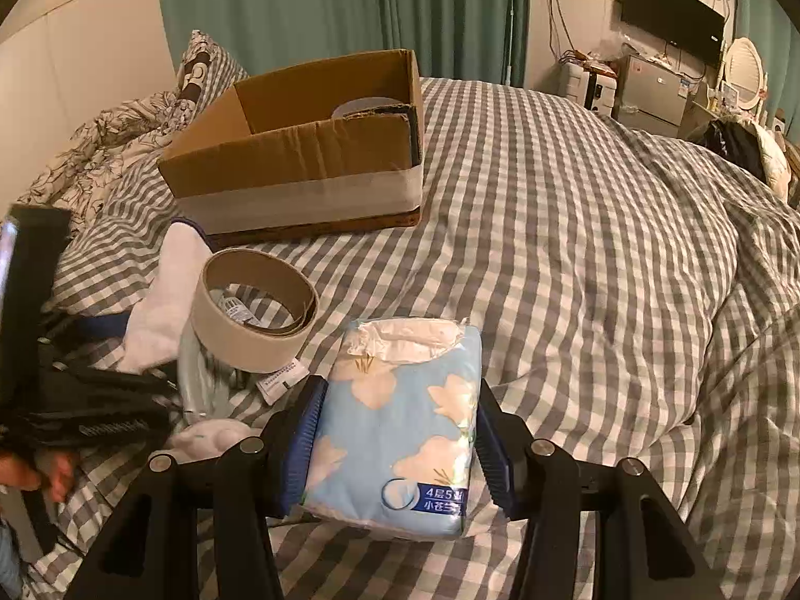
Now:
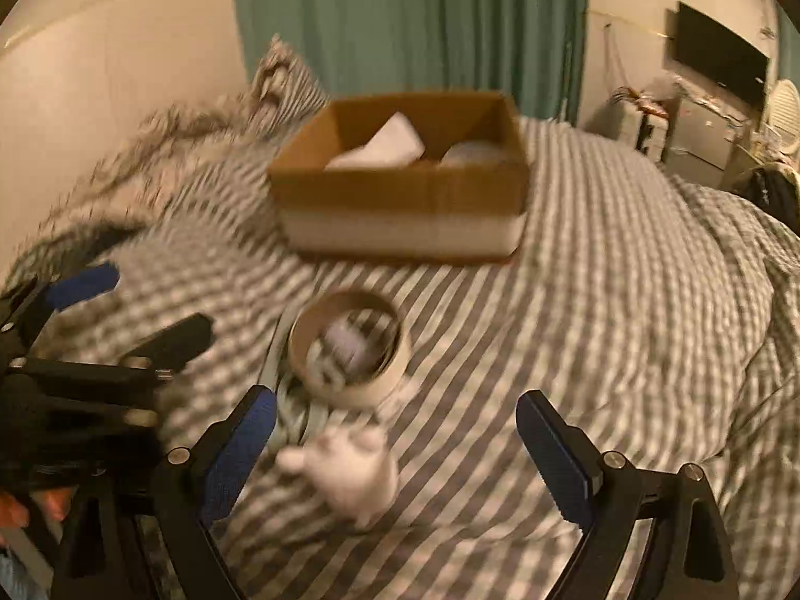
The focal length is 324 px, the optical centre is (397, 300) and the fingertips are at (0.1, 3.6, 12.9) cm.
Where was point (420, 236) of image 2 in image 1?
[314, 203]
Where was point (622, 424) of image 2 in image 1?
[553, 393]
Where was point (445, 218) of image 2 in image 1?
[334, 179]
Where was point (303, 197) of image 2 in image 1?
[194, 180]
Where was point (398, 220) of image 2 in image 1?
[290, 189]
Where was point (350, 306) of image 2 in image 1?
[237, 278]
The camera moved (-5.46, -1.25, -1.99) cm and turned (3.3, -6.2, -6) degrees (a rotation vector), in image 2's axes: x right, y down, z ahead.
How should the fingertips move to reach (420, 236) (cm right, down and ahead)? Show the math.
In image 1: (314, 203)
Lens distortion: too large to triangulate
Depth: about 27.2 cm
Right of the camera = (x - centre x) * depth / focal length = (420 - 397) * 27.2 / 324 = 1.9 cm
Down from the camera = (y - centre y) * depth / focal length = (236 - 300) * 27.2 / 324 = -5.4 cm
Offset = (right, down, depth) - fingertips = (1.9, -5.4, 27.2) - (0.1, 3.6, 12.9) = (1.8, -9.0, 14.3) cm
Would the fingertips close on that exact spot? no
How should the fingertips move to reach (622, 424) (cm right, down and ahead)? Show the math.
In image 1: (553, 393)
Lens distortion: too large to triangulate
Depth: about 16.0 cm
Right of the camera: about 14.5 cm
Down from the camera: about 8.0 cm
Offset = (right, down, depth) - fingertips = (14.5, 8.0, 16.0) - (0.1, 3.6, 12.9) = (14.4, 4.4, 3.1) cm
Would the fingertips close on that exact spot? no
